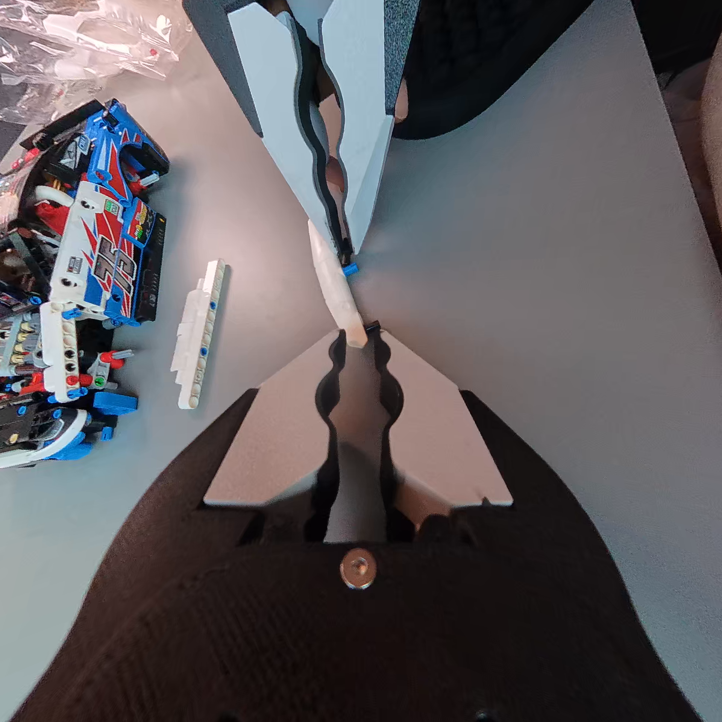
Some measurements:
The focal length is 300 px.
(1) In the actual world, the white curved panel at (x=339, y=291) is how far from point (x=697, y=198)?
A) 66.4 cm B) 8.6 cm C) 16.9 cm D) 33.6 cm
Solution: C
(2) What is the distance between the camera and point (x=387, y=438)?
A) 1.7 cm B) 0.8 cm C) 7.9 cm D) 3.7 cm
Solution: C
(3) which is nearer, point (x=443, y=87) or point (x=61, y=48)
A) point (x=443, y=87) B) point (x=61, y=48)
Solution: A
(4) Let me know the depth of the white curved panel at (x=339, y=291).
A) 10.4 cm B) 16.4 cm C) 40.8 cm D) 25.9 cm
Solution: B
